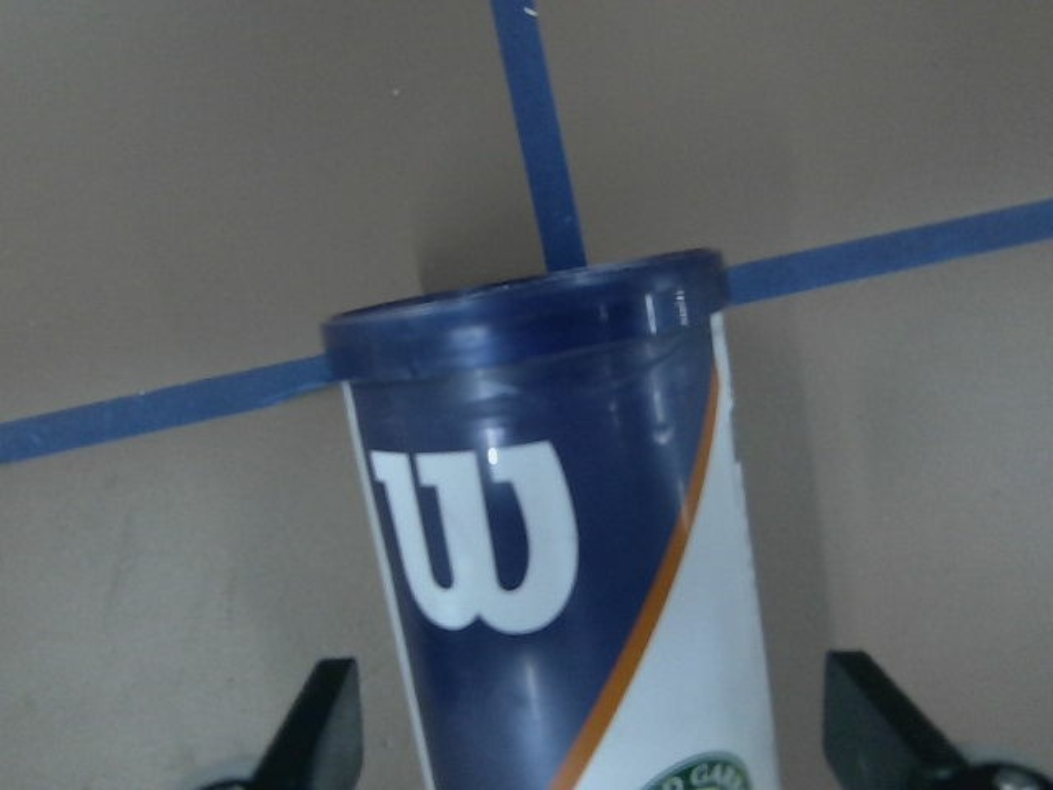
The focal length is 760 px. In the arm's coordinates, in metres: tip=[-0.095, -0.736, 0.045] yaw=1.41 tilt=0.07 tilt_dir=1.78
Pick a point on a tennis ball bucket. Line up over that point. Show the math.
Tennis ball bucket: pixel (543, 543)
Where the gripper would land: (586, 672)
Offset right in the image ≈ -0.010 m
Offset up in the image ≈ 0.034 m
Image right, in the arm's axes = (cos(yaw), sin(yaw)) = (cos(1.41), sin(1.41)) = (0.160, 0.987)
Image up, in the arm's axes = (-sin(yaw), cos(yaw)) = (-0.987, 0.160)
Move = offset right × image right + offset up × image up = -0.010 × (0.160, 0.987) + 0.034 × (-0.987, 0.160) = (-0.035, -0.004) m
New position = tip + move = (-0.095, -0.736) + (-0.035, -0.004) = (-0.130, -0.740) m
Length of the move = √((-0.035)² + (-0.004)²) = 0.035 m
Already lined up (within 0.02 m)? 0.035 ≥ 0.02, so no
